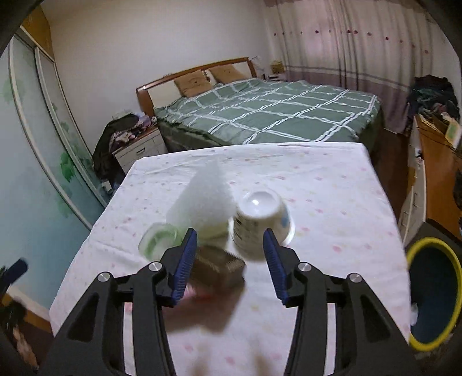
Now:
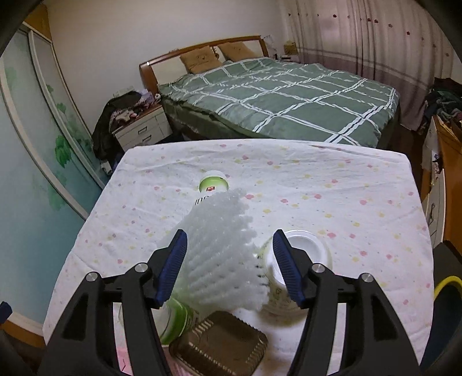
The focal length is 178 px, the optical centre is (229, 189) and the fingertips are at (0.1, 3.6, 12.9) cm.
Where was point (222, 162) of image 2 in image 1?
[212, 163]
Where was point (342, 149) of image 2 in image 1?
[302, 145]
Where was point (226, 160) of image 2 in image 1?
[215, 160]
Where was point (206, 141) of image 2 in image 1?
[200, 150]
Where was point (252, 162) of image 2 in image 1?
[234, 160]
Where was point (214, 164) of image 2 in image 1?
[206, 164]
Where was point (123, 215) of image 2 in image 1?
[136, 204]
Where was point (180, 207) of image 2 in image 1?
[182, 194]
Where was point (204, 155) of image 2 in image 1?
[199, 158]
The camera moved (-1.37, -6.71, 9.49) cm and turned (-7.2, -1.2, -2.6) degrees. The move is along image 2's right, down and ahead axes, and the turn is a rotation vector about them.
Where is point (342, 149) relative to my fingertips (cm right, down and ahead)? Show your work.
Same point in image 1: (302, 145)
Lens distortion: too large to triangulate
Estimated depth ≈ 24.7 cm
Right of the camera ≈ 18.7 cm
Down from the camera ≈ -6.5 cm
Offset = (right, down, depth) - fingertips = (18.7, -6.5, 24.7) - (0.1, 3.6, 12.9) = (18.6, -10.1, 11.8) cm
Is that point where the fingertips would close? no
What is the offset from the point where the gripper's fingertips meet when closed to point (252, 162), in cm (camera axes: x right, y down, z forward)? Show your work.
Same point in image 1: (234, 160)
Lens distortion: small
With the camera's turn undone = (234, 160) rotated by (7.2, 1.2, 2.6) degrees = (240, 137)
Parallax in y = 137 - 162 = -25 px
Pixels from centre = 137 - 189 = -52 px
Depth = (focal length * move down - pixels from centre * move ahead) / parallax = (178 * (-6.71) - (-52) * 9.49) / (-25) = (-1194.38 - (-493.48)) / (-25) = -700.9 / (-25) = 28.0 cm
Right of the camera = (x - centre x) * depth / focal length = (252 - 229) * 28.0 / 178 = 3.6 cm
Down from the camera = (y - centre y) * depth / focal length = (162 - 189) * 28.0 / 178 = -4.2 cm
Offset = (right, down, depth) - fingertips = (3.6, -4.2, 28.0) - (0.1, 3.6, 12.9) = (3.5, -7.8, 15.1) cm
Is that point where the fingertips would close? no
